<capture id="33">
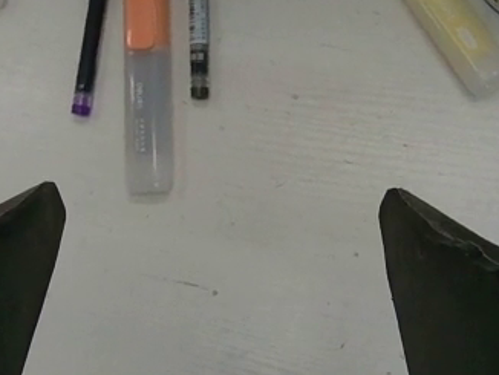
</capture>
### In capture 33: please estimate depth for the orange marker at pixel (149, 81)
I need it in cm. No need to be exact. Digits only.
31

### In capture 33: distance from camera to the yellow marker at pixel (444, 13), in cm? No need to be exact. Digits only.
28

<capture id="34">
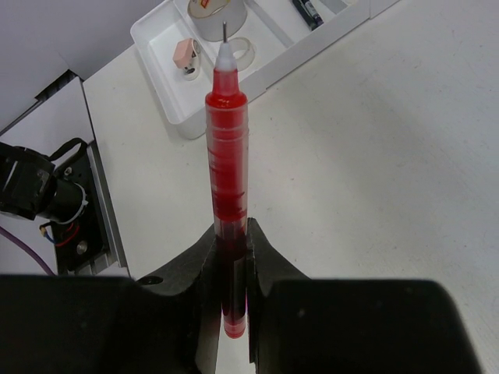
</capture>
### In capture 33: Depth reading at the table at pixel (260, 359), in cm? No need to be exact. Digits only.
30

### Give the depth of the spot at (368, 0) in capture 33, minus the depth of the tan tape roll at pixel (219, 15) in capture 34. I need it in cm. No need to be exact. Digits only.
-16

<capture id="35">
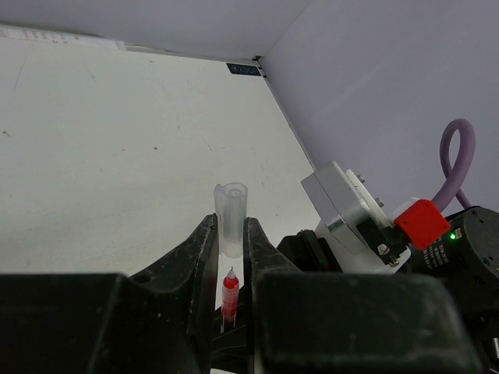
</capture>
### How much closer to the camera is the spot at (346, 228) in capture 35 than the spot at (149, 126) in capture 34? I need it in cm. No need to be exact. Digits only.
34

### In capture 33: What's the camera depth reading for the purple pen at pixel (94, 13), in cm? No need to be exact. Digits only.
32

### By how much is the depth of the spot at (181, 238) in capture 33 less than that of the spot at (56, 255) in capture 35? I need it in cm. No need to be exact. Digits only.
6

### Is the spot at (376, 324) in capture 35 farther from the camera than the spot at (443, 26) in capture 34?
No

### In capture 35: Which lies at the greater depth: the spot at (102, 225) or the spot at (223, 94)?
spot at (223, 94)

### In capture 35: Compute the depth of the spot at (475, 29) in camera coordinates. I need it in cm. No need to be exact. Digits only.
54

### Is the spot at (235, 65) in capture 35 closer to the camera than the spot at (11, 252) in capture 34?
No

